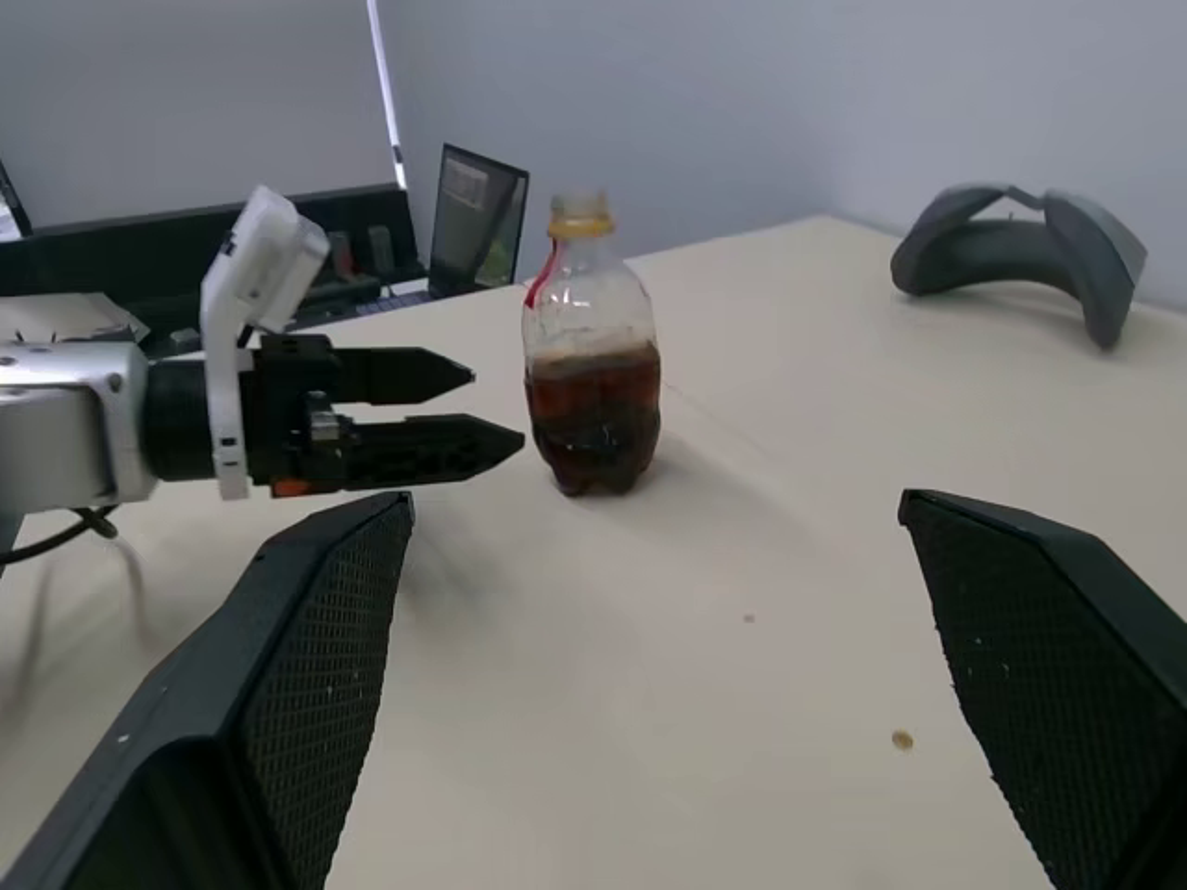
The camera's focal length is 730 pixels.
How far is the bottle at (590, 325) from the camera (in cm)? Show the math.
True size ≈ 14.7 cm
Edge pixels: (585, 198), (597, 488)
Size in the image = √((597 − 585)² + (488 − 198)²) = 290 px
Distance from the camera = focal length × true size / size in the image = 730 × 14.7 / 290 = 37.0 cm
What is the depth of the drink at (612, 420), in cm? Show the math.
True size ≈ 6.8 cm
Edge pixels: (533, 430), (660, 414)
Size in the image = √((660 − 533)² + (430 − 414)²) = 128 px
Distance from the camera = focal length × true size / size in the image = 730 × 6.8 / 128 = 38.8 cm
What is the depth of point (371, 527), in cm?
8.7
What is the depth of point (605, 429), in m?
0.37
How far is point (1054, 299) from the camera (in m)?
0.57
